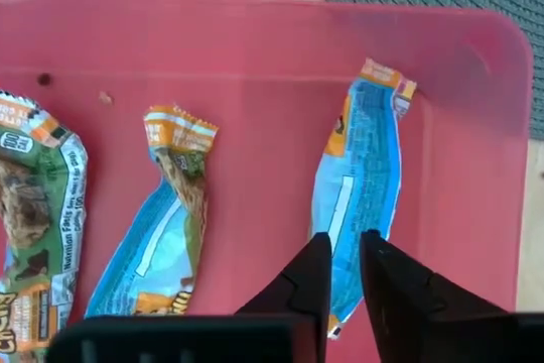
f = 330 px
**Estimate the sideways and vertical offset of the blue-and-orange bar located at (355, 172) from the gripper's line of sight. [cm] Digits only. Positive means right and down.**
+0.8, -1.2

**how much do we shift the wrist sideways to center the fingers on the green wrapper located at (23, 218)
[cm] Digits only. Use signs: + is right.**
-13.4

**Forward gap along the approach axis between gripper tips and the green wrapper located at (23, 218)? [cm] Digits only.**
2.9

